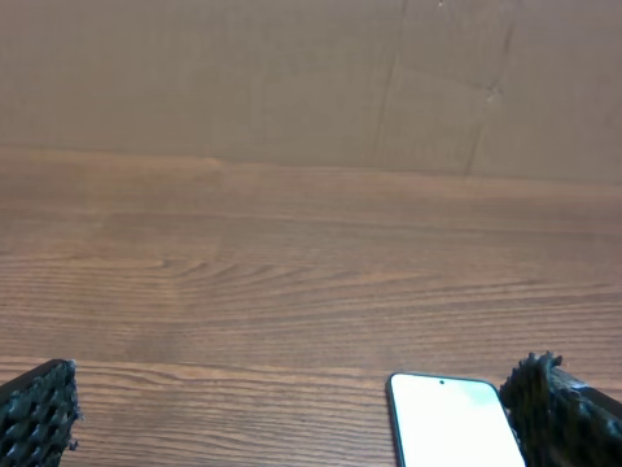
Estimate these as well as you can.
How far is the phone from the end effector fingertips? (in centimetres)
About 21.9 centimetres.
